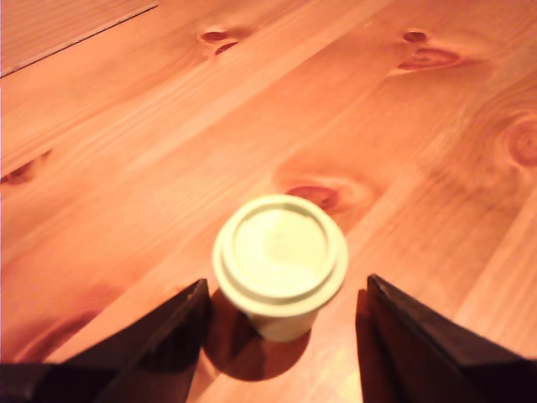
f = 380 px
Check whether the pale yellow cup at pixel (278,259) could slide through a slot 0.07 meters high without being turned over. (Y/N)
Y.
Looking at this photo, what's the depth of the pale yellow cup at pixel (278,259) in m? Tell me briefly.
The pale yellow cup at pixel (278,259) lies at roughly 0.098 meters from the camera.
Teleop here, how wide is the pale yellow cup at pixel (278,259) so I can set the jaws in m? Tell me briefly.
The physical width of the pale yellow cup at pixel (278,259) comes out to 0.034 meters.
